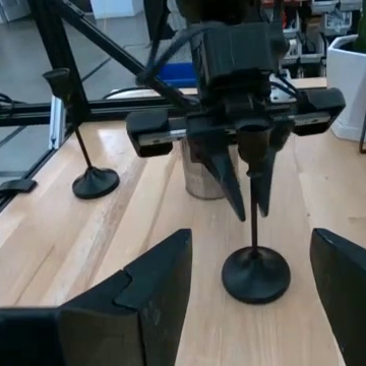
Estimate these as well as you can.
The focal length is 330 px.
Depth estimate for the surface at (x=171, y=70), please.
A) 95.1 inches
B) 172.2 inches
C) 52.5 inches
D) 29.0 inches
A
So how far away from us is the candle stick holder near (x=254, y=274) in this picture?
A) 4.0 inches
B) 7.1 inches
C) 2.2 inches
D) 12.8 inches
D
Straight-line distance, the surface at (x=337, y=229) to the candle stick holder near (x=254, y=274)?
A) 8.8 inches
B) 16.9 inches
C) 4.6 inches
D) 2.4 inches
C
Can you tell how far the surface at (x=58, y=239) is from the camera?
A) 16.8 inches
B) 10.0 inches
A
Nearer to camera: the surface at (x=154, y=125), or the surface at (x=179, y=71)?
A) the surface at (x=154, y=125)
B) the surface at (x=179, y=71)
A
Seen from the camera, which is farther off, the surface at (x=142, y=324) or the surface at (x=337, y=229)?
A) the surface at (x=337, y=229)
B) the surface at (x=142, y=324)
A
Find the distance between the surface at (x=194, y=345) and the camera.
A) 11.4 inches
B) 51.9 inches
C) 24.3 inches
A
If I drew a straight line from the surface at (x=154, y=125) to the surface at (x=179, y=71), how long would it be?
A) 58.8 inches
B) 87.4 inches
B
